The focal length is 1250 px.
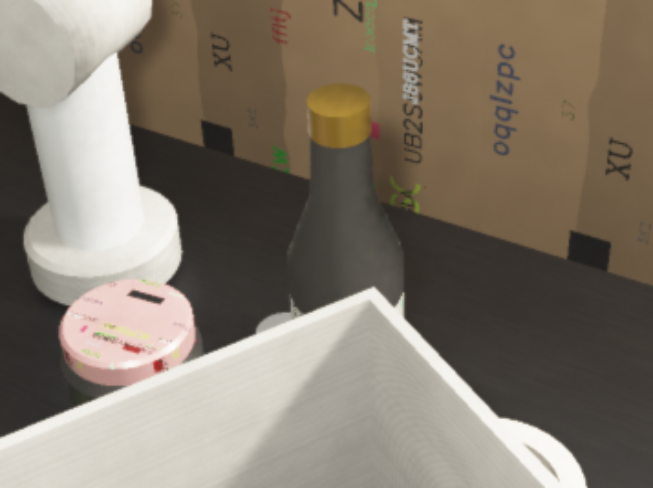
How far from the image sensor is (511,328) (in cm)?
80.0

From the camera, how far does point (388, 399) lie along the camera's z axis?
510mm

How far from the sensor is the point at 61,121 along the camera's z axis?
0.763m

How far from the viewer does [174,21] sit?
38.60 inches

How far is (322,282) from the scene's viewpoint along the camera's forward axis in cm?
62.3

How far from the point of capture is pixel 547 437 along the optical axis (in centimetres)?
69.2

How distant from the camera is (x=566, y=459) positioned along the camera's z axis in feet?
2.227

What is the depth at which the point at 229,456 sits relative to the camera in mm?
500
